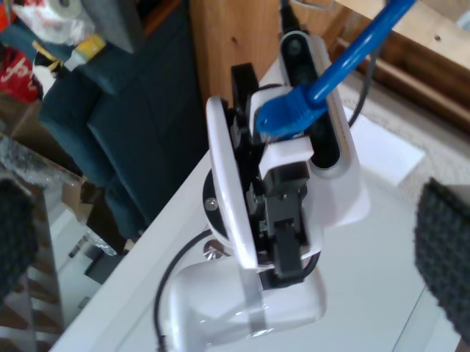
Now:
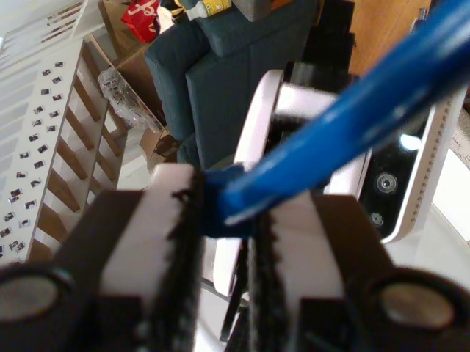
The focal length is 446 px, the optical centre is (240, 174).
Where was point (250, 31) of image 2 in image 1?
[133, 62]
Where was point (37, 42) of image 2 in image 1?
out of view
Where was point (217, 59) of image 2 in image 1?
[113, 98]
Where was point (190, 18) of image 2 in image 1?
[70, 69]
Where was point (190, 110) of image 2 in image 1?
[104, 155]
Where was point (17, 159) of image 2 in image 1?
out of view
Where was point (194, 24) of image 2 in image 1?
[76, 74]
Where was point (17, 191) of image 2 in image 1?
out of view
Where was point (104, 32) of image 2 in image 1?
out of view
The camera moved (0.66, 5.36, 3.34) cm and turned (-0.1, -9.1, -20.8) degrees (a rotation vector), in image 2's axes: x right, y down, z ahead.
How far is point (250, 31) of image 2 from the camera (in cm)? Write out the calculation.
Match in image 1: (133, 62)
Lens distortion: small
Without the rotation = (133, 62) rotated by (0.1, 9.1, 20.8) degrees = (250, 46)
Parallax in y = 46 - 31 = 15 px
Pixels from centre = 46 - 174 = -128 px
Depth = (focal length * move down - pixels from centre * move ahead) / parallax = (446 * 5.36 - (-128) * 3.34) / 15 = (2390.56 - (-427.52)) / 15 = 2818.08 / 15 = 187.9 cm
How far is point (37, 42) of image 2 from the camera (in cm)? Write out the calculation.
Match in image 1: out of view, so can't triangulate
Depth: about 276.7 cm
